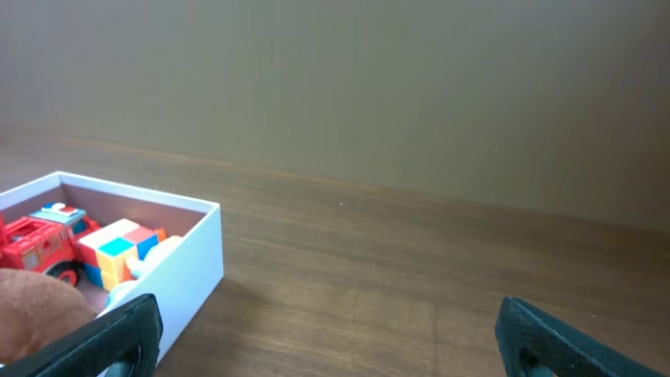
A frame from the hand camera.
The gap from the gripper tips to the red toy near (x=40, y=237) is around 0.321 m.
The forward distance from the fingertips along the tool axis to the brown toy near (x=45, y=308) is 0.096 m.
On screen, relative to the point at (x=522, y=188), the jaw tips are lower.
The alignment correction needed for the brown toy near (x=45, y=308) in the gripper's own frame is 0.190 m to the left and 0.094 m down.
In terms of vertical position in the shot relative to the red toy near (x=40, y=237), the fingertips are further down.
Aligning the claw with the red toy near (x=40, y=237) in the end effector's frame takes 0.254 m to the left and 0.089 m down.
